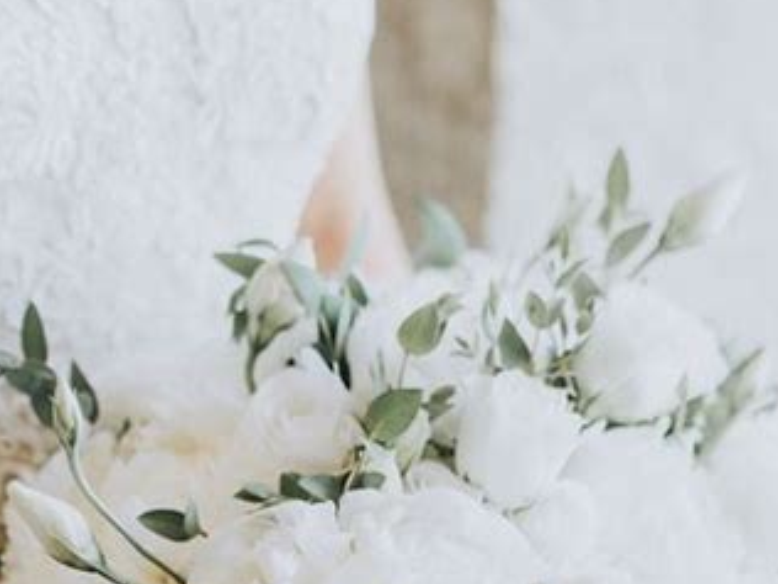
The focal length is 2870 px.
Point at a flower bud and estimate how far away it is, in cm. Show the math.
Location: (57, 528)
Edges: (11, 484), (97, 567)
Span in pixels = √((97 - 11)² + (567 - 484)²) = 120 px
True span ≈ 4.1 cm
Distance = focal length · true span / span in pixels = 2870 · 4.1 / 120 = 98.1 cm
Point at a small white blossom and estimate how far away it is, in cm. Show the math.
Location: (515, 437)
Edges: (513, 508), (515, 373)
Span in pixels = √((515 - 513)² + (508 - 373)²) = 135 px
True span ≈ 4.7 cm
Distance = focal length · true span / span in pixels = 2870 · 4.7 / 135 = 99.9 cm
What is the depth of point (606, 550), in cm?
101.5
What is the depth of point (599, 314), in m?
1.051
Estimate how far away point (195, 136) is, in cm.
114.5
